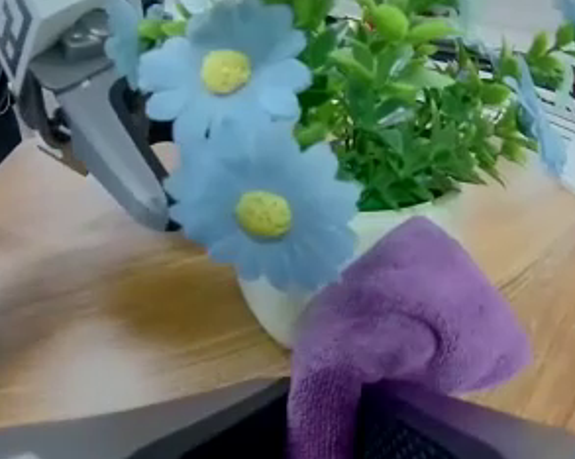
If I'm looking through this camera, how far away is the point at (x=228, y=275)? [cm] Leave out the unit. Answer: 19.0
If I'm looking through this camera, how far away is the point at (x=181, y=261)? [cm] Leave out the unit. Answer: 19.8
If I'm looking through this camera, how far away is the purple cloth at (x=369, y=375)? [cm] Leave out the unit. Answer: 9.1
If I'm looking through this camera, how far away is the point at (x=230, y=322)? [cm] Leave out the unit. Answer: 15.9
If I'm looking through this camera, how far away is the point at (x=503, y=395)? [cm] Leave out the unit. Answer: 11.6
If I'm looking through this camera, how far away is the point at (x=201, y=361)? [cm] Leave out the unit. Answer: 13.7
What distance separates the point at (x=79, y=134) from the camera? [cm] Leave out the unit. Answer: 13.2
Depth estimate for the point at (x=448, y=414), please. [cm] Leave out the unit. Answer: 6.6
